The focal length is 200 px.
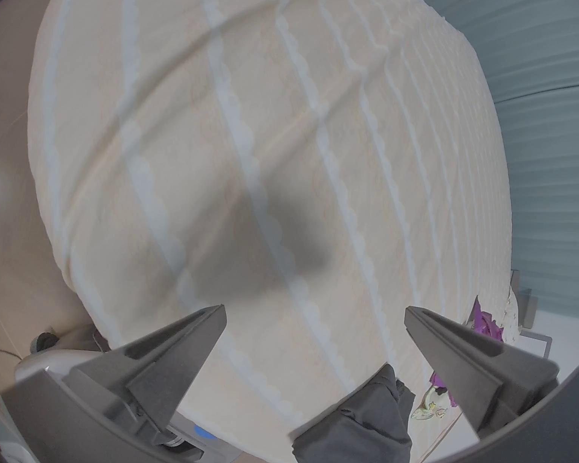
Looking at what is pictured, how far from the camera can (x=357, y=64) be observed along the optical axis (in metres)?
0.169

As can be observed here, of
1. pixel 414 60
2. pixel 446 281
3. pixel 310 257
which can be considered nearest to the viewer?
pixel 310 257

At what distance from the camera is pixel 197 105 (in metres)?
0.119

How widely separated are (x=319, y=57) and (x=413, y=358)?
0.464m

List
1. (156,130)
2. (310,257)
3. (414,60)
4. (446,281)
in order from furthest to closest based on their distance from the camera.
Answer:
1. (446,281)
2. (414,60)
3. (310,257)
4. (156,130)

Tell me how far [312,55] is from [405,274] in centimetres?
28.1

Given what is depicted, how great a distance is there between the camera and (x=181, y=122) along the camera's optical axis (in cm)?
11.7

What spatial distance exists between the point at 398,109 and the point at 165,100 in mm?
256

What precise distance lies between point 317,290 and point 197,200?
0.410ft

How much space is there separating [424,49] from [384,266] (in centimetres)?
43.2

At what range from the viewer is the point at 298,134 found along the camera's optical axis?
0.502ft

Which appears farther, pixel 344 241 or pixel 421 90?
pixel 421 90

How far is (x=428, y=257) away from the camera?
0.252 metres

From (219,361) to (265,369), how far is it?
44mm

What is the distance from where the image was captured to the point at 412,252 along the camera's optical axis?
9.12 inches

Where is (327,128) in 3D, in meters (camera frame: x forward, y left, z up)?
(0.163, -0.033, 0.095)

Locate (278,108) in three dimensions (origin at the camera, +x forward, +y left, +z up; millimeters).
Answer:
(144, 11, 101)

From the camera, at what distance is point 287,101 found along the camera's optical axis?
14.6cm

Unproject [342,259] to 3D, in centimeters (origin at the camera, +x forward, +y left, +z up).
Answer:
(18.4, -5.1, -2.7)

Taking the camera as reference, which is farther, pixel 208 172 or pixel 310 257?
pixel 310 257

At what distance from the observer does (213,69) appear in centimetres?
11.8

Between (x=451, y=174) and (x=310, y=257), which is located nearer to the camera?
(x=310, y=257)

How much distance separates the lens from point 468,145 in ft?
1.030
